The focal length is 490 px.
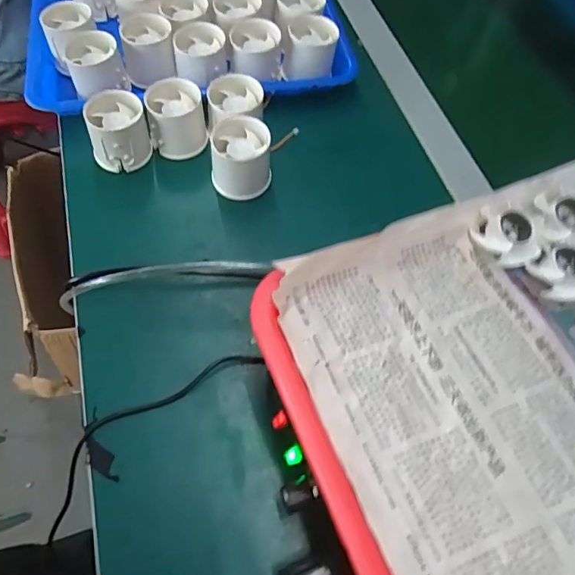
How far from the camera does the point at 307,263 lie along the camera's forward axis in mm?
297

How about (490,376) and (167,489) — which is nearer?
(490,376)

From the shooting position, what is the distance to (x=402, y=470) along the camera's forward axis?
10.29 inches

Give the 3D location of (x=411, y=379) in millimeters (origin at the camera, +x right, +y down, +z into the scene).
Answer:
(71, 53, 286)

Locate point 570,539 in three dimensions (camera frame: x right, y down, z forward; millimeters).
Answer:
(139, 124, 252)

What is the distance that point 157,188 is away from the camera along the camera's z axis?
0.46 meters

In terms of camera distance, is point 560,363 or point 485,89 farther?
point 485,89

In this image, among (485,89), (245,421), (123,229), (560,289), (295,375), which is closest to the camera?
(295,375)

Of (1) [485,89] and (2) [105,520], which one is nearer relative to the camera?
(2) [105,520]

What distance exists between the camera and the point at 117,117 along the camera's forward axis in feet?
1.43

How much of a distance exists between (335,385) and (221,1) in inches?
17.23

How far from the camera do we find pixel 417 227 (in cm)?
32.2

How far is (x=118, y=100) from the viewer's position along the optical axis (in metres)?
0.43

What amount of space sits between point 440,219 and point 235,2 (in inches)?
14.15

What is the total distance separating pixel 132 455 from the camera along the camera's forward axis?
33.2 centimetres

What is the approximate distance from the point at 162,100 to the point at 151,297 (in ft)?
0.63

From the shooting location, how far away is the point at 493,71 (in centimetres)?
124.1

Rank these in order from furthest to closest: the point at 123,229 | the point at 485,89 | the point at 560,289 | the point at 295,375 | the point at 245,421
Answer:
1. the point at 485,89
2. the point at 123,229
3. the point at 245,421
4. the point at 560,289
5. the point at 295,375

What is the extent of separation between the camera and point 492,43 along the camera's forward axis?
3.801 ft

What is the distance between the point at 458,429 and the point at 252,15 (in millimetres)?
438

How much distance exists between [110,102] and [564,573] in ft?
1.52

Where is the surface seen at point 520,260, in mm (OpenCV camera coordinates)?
(149, -17, 324)

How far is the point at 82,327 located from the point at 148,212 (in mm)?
134
